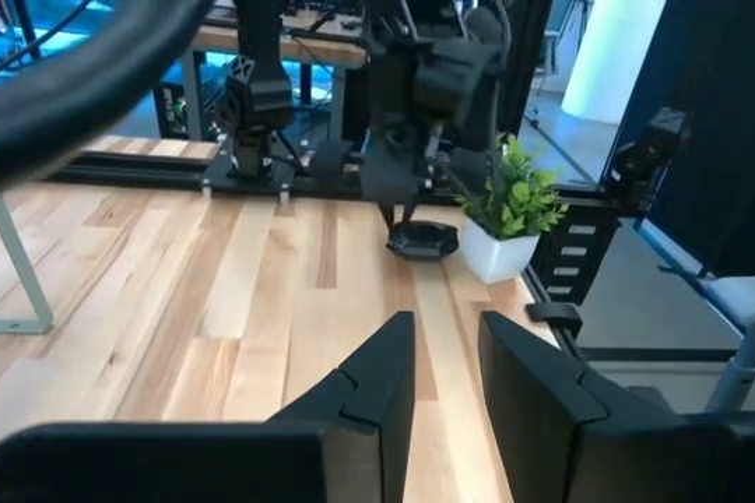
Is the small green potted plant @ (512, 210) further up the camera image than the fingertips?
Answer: Yes
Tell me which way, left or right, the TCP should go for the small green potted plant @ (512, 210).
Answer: Right
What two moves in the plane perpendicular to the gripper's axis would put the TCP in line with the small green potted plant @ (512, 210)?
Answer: 3.8 in right, 2.5 in down
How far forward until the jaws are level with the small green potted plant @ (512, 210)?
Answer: About 14.5 in
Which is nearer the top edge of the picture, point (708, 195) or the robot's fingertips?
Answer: Point (708, 195)
